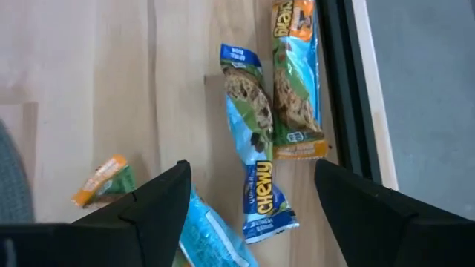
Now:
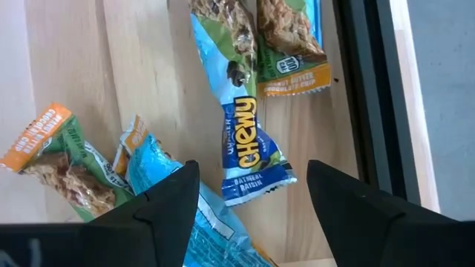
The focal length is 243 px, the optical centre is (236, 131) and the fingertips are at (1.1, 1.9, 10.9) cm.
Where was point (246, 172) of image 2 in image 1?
[261, 217]
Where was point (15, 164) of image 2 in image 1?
[81, 200]
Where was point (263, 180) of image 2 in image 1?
[274, 223]
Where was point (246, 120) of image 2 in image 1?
[265, 178]
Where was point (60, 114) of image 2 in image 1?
[119, 163]
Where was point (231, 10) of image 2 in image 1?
[256, 96]
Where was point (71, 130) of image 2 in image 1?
[127, 176]
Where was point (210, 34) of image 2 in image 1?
[239, 110]
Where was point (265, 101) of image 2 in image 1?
[276, 162]
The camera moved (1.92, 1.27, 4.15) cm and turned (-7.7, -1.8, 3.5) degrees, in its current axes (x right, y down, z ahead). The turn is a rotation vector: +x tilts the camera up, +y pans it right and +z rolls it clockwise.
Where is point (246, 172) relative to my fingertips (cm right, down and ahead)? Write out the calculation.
Same point in image 1: (261, 217)
Lens distortion: small
Without the rotation = (261, 217) rotated by (7.7, 1.8, -3.5) degrees = (272, 180)
Shift in x = 272 - 246 = 26 px
Pixels from centre = 272 - 236 = 36 px
Depth = (focal length * move right - pixels from centre * move ahead) / shift = (243 * 1.92 - 36 * 4.15) / 26 = (466.56 - 149.4) / 26 = 317.16 / 26 = 12.2 cm
Right of the camera = (x - centre x) * depth / focal length = (246 - 236) * 12.2 / 243 = 0.5 cm
Down from the camera = (y - centre y) * depth / focal length = (172 - 131) * 12.2 / 243 = 2.1 cm
Offset = (right, down, depth) - fingertips = (0.5, 2.1, 12.2) - (1.1, 1.9, 10.9) = (-0.6, 0.2, 1.3) cm
Between the fingers? maybe
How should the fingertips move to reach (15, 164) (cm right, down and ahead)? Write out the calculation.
Same point in image 1: (81, 200)
Lens distortion: small
Without the rotation = (81, 200) rotated by (7.7, 1.8, -3.5) degrees = (99, 173)
Shift in x = 99 - 15 = 84 px
Pixels from centre = 99 - 236 = -137 px
Depth = (focal length * move right - pixels from centre * move ahead) / shift = (243 * 1.92 - (-137) * 4.15) / 84 = (466.56 - (-568.55)) / 84 = 1035.11 / 84 = 12.3 cm
Right of the camera = (x - centre x) * depth / focal length = (15 - 236) * 12.3 / 243 = -11.2 cm
Down from the camera = (y - centre y) * depth / focal length = (164 - 131) * 12.3 / 243 = 1.7 cm
Offset = (right, down, depth) - fingertips = (-11.2, 1.7, 12.3) - (1.1, 1.9, 10.9) = (-12.3, -0.2, 1.4) cm
Between the fingers? no
